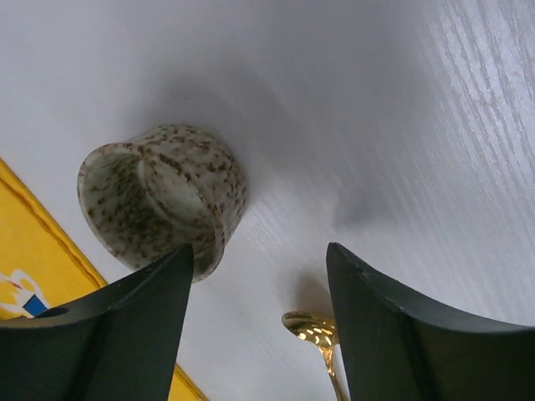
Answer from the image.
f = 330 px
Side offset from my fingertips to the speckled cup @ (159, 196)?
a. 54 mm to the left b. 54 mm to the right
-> a
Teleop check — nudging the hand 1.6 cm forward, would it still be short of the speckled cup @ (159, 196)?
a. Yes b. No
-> a
